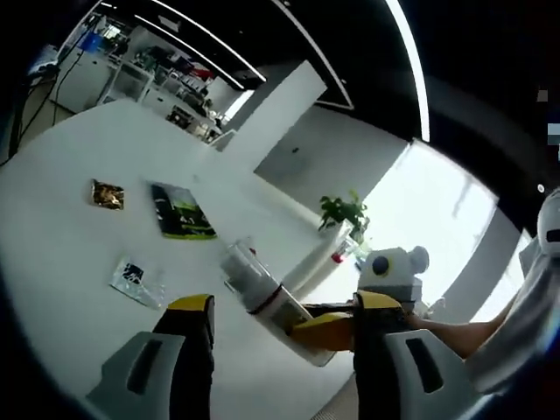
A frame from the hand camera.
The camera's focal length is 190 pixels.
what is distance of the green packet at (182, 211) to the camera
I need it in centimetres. 31.7
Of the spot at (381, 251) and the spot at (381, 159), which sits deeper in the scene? spot at (381, 159)
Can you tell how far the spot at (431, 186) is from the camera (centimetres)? 201.6
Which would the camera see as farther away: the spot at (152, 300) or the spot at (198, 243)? spot at (198, 243)
